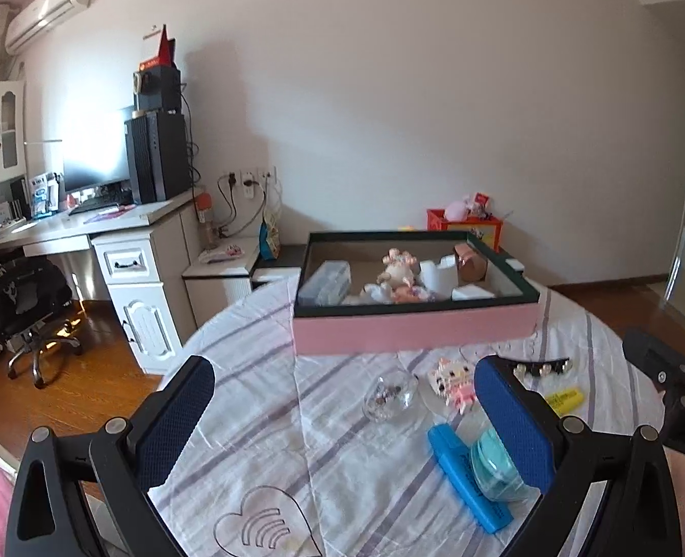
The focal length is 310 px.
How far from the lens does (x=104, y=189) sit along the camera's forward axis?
1245 millimetres

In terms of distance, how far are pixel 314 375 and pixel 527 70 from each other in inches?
70.72

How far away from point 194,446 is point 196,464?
0.059 feet

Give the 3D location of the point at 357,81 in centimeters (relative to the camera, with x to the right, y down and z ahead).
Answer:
(7.0, -88.6, 121.9)

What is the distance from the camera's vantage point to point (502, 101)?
1.26m

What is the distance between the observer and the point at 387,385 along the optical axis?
27.8cm

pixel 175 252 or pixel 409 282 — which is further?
pixel 175 252

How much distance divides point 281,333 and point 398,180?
123.9cm

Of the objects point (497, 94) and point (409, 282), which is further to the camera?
point (497, 94)

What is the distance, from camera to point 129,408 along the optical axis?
3.333 ft

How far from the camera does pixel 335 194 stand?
1441mm

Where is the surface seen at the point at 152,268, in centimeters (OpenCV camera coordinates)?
(-68.0, -2.9, 97.8)

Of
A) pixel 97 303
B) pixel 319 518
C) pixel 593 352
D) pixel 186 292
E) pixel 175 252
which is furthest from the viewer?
pixel 97 303

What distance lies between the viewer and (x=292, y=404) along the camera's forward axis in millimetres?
259

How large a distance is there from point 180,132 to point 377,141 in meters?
0.90

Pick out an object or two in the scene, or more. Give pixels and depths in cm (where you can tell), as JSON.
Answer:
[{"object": "yellow highlighter", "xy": [565, 398], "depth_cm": 22.0}, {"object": "blue highlighter", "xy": [468, 478], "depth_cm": 17.0}, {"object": "pink box", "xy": [414, 330], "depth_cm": 31.7}, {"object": "black flowered hair clip", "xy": [543, 368], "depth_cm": 26.3}, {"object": "clear case", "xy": [493, 466]}, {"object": "desk", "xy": [93, 227], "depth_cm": 89.5}]

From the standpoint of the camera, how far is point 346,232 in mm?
513

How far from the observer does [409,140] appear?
134.4 centimetres
